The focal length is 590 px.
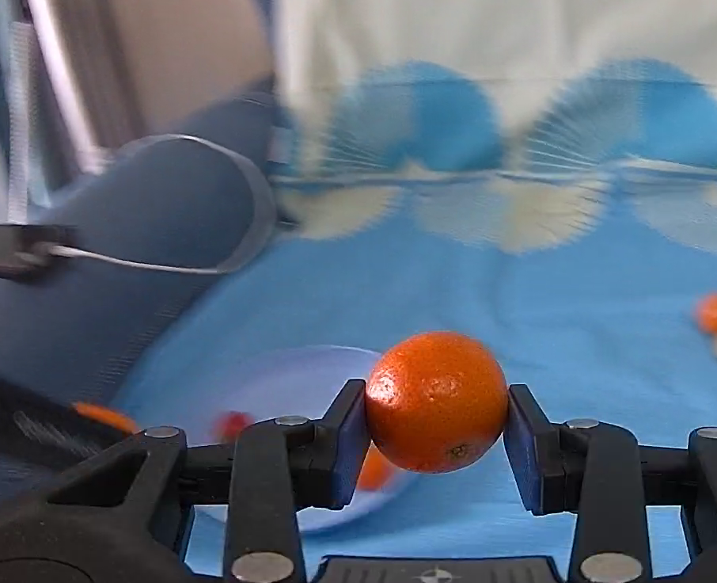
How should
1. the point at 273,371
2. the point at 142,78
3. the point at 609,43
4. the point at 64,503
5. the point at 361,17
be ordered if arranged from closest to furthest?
the point at 64,503 < the point at 273,371 < the point at 609,43 < the point at 361,17 < the point at 142,78

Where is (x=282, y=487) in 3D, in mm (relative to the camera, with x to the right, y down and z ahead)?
(-11, 27, 79)

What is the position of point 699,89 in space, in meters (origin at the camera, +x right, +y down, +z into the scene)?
(0.405, -0.242, 0.597)

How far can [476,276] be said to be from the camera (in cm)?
59.7

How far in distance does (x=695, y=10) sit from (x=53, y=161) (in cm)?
104.4

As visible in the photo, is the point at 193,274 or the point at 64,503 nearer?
the point at 64,503

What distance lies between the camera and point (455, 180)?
0.766 m

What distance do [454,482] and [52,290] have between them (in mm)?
377

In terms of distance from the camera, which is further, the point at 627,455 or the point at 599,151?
the point at 599,151

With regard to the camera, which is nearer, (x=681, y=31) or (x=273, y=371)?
(x=273, y=371)

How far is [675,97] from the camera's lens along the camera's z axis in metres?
0.612

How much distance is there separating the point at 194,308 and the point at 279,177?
0.250 metres

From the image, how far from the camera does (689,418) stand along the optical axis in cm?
38.3

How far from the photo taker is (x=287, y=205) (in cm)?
81.4

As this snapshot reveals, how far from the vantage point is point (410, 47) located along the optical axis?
727mm

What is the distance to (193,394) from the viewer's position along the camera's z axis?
1.766 feet

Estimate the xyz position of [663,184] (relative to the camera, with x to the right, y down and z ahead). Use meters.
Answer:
(0.354, -0.123, 0.618)

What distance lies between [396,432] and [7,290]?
46.9 cm

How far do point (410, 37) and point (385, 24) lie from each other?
39 mm

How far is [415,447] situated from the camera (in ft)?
0.401

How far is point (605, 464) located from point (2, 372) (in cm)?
47.9

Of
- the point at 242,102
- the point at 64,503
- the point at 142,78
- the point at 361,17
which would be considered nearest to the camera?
the point at 64,503

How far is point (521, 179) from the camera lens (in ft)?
2.366
